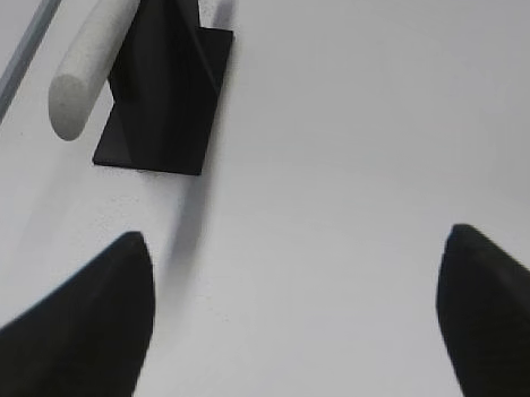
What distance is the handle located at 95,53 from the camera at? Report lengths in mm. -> 272 mm
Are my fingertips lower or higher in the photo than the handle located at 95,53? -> Lower
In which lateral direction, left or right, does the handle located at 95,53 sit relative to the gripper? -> Left
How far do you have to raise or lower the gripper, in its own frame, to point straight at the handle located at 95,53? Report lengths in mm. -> Up by 6 mm
